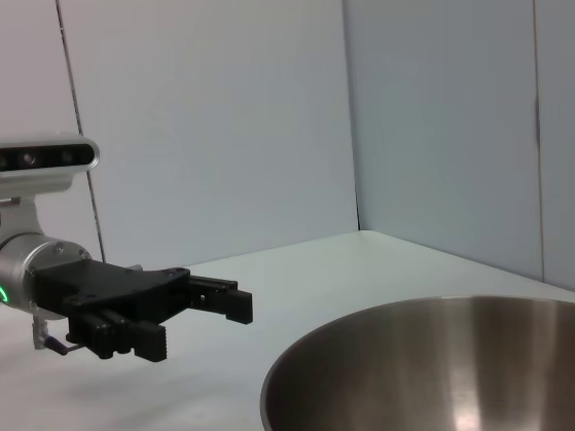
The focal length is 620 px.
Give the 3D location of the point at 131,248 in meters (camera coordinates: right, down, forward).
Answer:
(-0.216, 0.046, 0.869)

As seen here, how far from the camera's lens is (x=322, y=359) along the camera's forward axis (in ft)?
1.175

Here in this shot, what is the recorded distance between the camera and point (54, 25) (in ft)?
2.551

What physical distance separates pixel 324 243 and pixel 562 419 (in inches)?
24.19

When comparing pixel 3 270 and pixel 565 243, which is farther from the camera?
pixel 565 243

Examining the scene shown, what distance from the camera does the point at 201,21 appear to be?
0.846m

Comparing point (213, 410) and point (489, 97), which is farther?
point (489, 97)

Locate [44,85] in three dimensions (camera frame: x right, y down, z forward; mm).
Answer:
(-299, -160, 786)

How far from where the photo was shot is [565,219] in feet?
2.054

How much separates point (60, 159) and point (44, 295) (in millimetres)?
101

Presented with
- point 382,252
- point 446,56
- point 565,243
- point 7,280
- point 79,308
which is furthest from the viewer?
point 382,252

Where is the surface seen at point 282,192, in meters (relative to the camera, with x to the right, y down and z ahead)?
(-0.008, -0.034, 0.943)

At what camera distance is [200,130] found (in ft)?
2.867

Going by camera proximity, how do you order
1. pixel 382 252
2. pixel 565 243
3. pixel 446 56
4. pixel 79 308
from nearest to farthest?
1. pixel 79 308
2. pixel 565 243
3. pixel 446 56
4. pixel 382 252

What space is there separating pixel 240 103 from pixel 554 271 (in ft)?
1.554

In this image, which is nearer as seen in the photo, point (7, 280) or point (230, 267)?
point (7, 280)

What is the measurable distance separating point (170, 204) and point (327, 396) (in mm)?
568

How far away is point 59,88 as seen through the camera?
0.793 m

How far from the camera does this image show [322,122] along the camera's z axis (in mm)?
946

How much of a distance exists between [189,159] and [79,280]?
472 millimetres

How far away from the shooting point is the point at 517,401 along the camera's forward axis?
37.2 cm

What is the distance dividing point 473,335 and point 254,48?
606 millimetres

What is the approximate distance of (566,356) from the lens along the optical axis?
14.15 inches
